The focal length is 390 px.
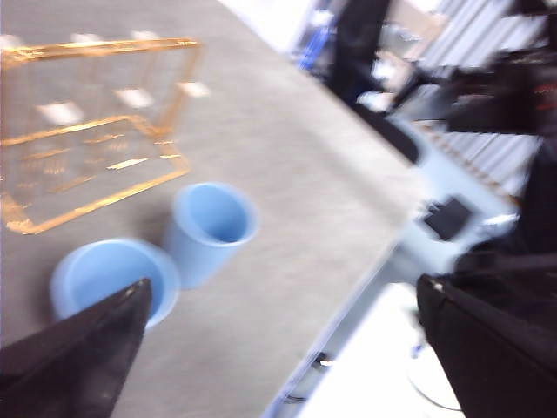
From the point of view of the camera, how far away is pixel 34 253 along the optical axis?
1.308 feet

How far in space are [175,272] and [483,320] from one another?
14.95 inches

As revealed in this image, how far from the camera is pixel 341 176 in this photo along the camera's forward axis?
0.768 m

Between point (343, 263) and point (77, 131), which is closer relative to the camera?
point (77, 131)

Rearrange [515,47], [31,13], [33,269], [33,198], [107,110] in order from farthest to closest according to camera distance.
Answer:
[31,13], [107,110], [33,198], [33,269], [515,47]

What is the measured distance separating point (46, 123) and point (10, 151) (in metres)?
0.070

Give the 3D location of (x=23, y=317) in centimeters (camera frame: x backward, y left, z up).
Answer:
(-35.7, 23.5, -9.7)

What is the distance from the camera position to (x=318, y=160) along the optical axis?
76.6cm

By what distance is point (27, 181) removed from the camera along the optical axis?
44.6 centimetres

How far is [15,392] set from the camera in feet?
0.240

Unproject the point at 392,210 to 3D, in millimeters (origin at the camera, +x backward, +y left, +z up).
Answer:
(-776, -210, -1)

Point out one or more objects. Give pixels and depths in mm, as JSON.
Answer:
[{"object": "rack", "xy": [88, 131], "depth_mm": 538}]

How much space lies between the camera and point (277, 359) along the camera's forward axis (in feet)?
1.467

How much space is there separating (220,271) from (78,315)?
1.292 ft

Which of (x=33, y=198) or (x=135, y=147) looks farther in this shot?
(x=135, y=147)

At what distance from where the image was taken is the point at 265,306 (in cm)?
48.6

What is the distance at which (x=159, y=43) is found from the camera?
1.465 feet

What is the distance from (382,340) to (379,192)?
13.14 inches
